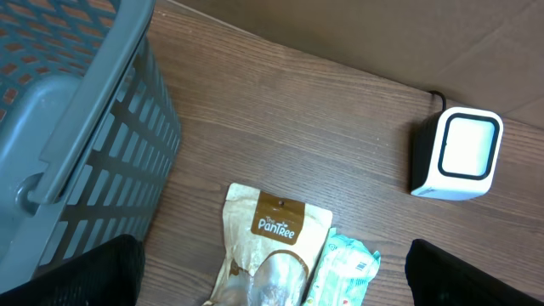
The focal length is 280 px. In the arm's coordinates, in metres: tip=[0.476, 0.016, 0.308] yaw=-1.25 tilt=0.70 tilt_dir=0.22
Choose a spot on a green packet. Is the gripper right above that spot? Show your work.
Green packet: at (348, 266)
Going straight down, the gripper lands at: (253, 229)
Gap right in the image ≈ 0.131 m
Gap up in the image ≈ -0.049 m
Image right, in the arm's axes = (cos(yaw), sin(yaw)) = (cos(-1.25), sin(-1.25)) = (0.315, -0.949)
Image up, in the arm's axes = (-sin(yaw), cos(yaw)) = (0.949, 0.315)
Move = gap right * image right + gap up * image up = 0.131 * (0.315, -0.949) + (-0.049) * (0.949, 0.315) = (-0.005, -0.140) m
Target = tip + move = (0.476, 0.016) + (-0.005, -0.140) = (0.471, -0.124) m
Distance to move = sqrt((-0.005)^2 + (-0.140)^2) = 0.140 m
Lined up (within 0.02 m)? 0.140 >= 0.02, so no
